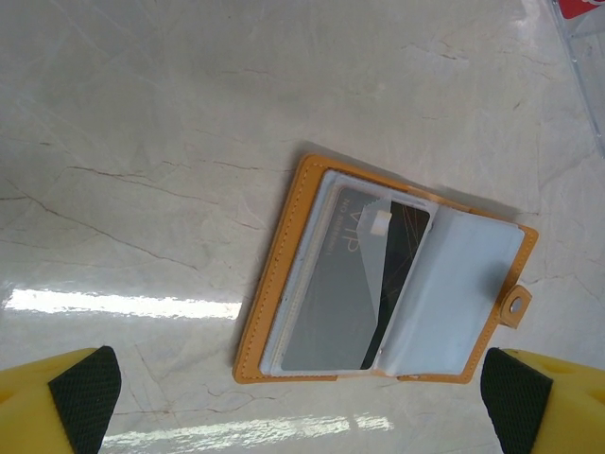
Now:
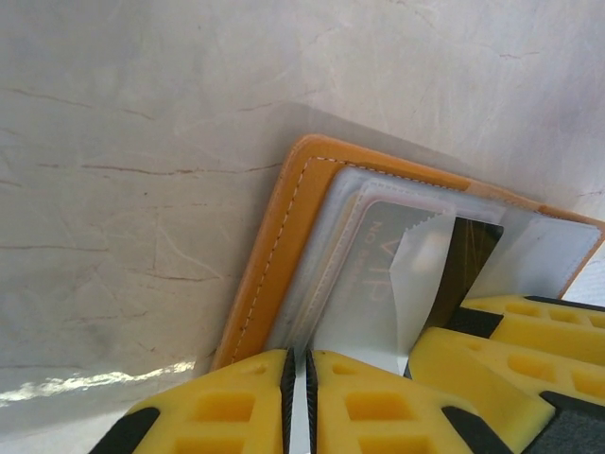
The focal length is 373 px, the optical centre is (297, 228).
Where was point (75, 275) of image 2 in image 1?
[202, 214]
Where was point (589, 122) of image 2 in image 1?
[505, 160]
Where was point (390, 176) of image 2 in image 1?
[354, 177]
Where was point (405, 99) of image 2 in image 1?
[366, 140]
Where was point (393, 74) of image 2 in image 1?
[358, 126]
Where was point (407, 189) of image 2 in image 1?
[368, 185]
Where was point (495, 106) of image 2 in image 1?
[426, 146]
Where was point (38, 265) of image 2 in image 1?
[189, 206]
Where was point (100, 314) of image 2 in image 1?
[209, 238]
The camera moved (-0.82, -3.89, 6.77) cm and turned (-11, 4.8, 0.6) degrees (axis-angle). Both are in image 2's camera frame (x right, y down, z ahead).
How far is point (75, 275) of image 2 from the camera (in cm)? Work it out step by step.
Match in image 1: (202, 214)
Lens distortion: small
With the camera's turn undone = (202, 214) rotated by (11, -4.8, -0.6) degrees = (164, 141)
Disparity in y = 141 - 275 = -134 px
Pixels from centre = 141 - 228 = -87 px
Depth = (focal length * move down - pixels from centre * move ahead) / disparity = (373 * (-3.89) - (-87) * 6.77) / (-134) = (-1450.97 - (-588.99)) / (-134) = -861.98 / (-134) = 6.4 cm
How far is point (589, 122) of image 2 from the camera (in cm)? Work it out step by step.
Match in image 1: (505, 160)
Lens distortion: small
With the camera's turn undone = (505, 160) rotated by (11, -4.8, -0.6) degrees = (475, 85)
Disparity in x = 475 - 589 = -114 px
Pixels from centre = 475 - 297 = 178 px
Depth = (focal length * move right - pixels from centre * move ahead) / disparity = (373 * (-0.82) - 178 * 6.77) / (-114) = (-305.86 - 1205.06) / (-114) = -1510.92 / (-114) = 13.3 cm
